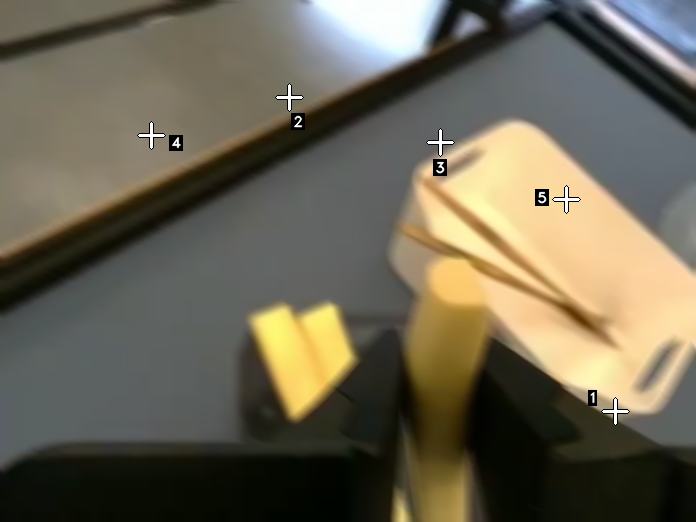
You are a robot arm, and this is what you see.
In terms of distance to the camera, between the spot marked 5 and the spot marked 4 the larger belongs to the spot marked 4.
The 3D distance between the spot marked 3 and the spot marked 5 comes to thirteen centimetres.
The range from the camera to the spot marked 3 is forty-four centimetres.
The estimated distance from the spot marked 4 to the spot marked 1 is one hundred forty-three centimetres.
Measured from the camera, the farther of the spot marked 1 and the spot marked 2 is the spot marked 2.
